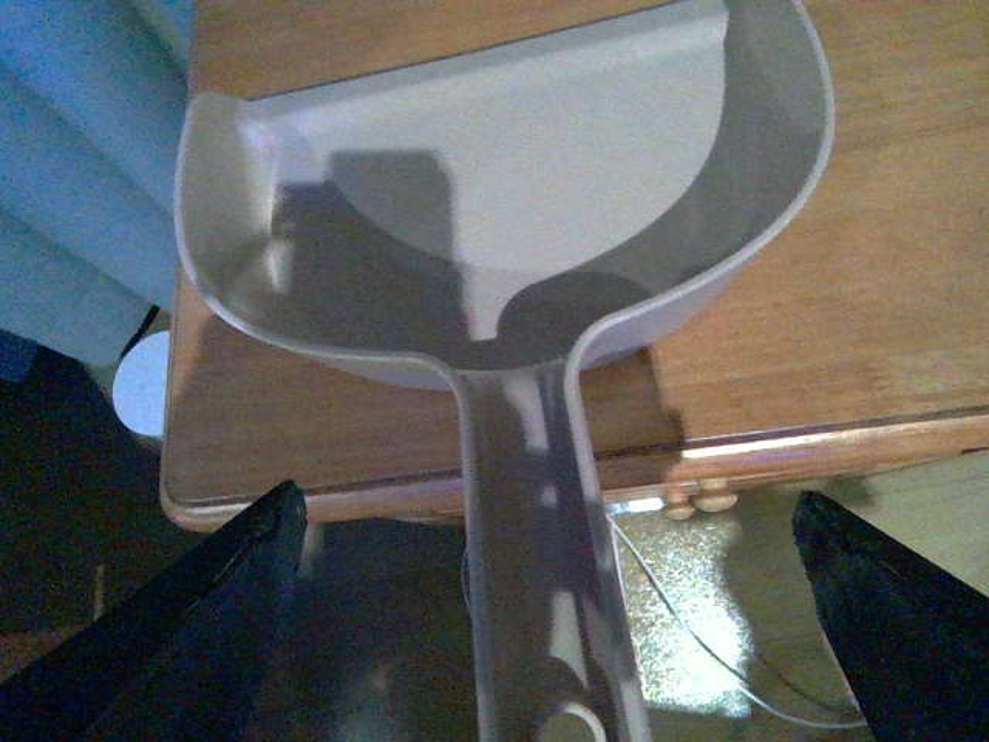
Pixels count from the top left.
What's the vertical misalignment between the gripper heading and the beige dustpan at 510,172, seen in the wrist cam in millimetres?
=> 18 mm up.
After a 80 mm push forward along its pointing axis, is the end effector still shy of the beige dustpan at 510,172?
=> Yes.
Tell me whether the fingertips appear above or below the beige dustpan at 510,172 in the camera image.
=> Below.
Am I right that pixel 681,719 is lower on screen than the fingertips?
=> Yes.
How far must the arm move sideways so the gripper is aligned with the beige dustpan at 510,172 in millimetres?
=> 2 mm to the left.
